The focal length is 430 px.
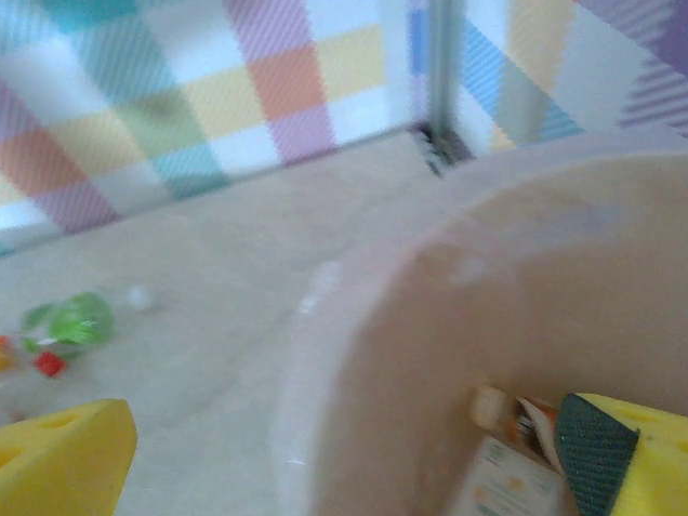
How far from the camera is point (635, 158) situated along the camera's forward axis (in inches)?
6.77

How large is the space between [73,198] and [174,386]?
330mm

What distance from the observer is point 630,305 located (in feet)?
0.731

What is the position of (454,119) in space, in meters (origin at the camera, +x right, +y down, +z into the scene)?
(0.168, -0.209, 0.643)

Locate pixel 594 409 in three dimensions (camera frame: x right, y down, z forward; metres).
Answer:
(0.048, 0.029, 0.081)

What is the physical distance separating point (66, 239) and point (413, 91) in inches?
22.36

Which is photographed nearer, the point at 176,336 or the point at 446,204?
the point at 446,204

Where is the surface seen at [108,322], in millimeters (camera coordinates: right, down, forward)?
(-295, 81, 525)

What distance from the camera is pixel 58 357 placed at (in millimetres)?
477

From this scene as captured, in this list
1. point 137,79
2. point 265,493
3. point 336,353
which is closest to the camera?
point 336,353

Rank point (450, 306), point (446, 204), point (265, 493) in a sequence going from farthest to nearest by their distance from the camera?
point (265, 493) > point (450, 306) > point (446, 204)

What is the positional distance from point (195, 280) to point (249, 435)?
0.218 m

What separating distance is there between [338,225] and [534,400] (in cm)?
33.3

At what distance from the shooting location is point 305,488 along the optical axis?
0.394 ft

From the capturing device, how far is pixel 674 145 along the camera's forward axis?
0.566 feet

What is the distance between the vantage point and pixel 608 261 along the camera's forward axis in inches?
8.11

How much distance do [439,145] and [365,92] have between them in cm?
14.1

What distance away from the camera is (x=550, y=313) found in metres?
0.234

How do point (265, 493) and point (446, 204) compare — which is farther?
point (265, 493)

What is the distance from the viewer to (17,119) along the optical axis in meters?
0.499

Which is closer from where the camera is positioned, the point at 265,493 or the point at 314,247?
the point at 265,493

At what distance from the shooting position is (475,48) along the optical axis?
0.519 meters

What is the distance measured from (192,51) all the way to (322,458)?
0.508m
